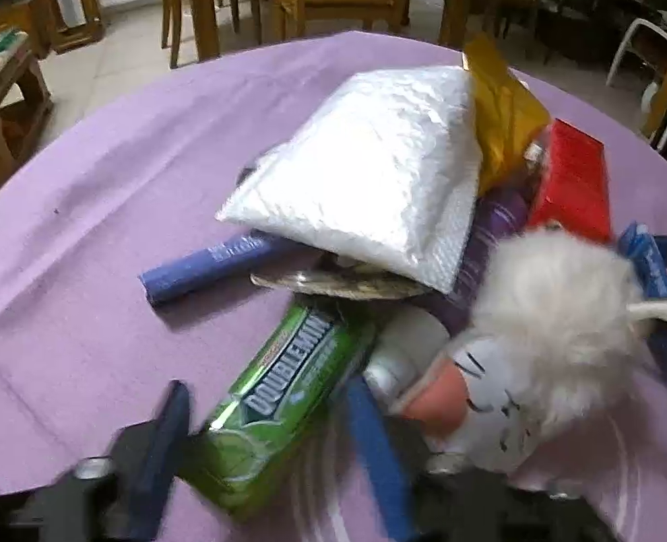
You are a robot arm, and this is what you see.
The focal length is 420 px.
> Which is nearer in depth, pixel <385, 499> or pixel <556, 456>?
pixel <385, 499>
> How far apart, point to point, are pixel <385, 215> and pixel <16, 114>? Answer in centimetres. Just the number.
207.9
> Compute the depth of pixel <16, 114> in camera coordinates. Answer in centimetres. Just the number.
142.9
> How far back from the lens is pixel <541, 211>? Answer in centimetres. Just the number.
15.0
